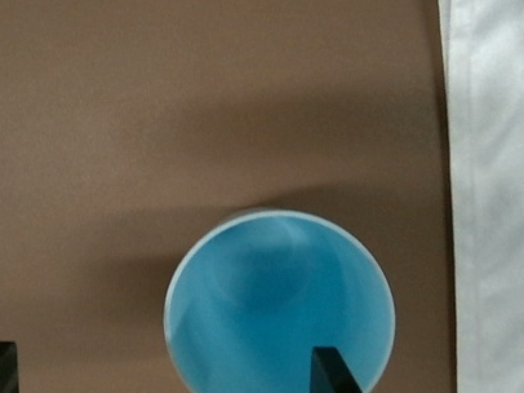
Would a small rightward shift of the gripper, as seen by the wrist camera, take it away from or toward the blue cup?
toward

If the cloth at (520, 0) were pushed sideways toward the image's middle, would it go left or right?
left

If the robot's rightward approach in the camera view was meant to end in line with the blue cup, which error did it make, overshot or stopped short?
stopped short

